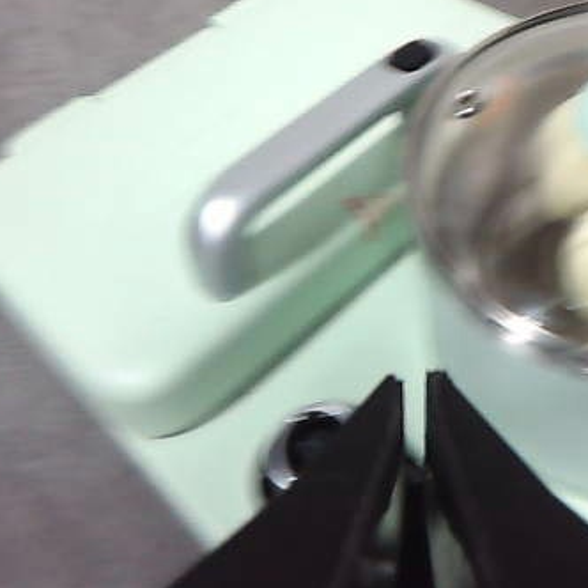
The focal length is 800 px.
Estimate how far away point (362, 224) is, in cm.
32.2
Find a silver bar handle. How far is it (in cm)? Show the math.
Position in the image: (386, 87)
Endpoints: (199, 271), (384, 59)
Apparent size = sqrt((384 - 199)^2 + (271 - 59)^2) = 281 px
Actual size: about 11.1 cm
Depth = focal length * actual size / apparent size = 800 * 11.1 / 281 = 31.6 cm
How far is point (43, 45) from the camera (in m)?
0.575
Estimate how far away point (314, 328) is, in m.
0.325
